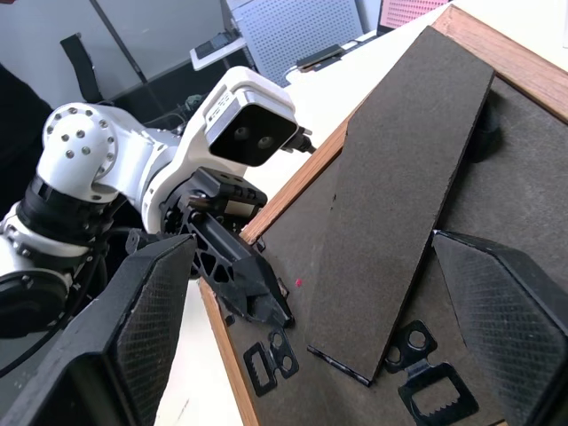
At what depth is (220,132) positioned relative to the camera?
0.559ft

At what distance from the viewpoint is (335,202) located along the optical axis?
138 mm

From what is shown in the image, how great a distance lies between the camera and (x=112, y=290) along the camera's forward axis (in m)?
0.07

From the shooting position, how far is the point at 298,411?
130 mm

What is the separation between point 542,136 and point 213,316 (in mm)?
155

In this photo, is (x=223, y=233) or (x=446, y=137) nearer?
(x=446, y=137)

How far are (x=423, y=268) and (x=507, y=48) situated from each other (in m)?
0.08

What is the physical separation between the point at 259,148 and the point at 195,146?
0.04m

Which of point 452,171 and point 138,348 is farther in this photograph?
point 452,171

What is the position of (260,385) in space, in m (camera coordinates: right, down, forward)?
(-0.008, 0.072, 0.145)

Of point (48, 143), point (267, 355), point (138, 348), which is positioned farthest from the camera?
point (48, 143)

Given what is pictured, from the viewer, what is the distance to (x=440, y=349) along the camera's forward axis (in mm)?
107

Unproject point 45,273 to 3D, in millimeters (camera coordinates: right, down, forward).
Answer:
(-178, 47, 264)

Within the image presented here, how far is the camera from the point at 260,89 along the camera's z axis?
174mm

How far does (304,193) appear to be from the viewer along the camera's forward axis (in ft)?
0.59

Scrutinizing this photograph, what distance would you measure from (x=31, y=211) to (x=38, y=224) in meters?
0.01

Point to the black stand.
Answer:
[399,195]

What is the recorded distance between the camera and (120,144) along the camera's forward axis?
0.24 m
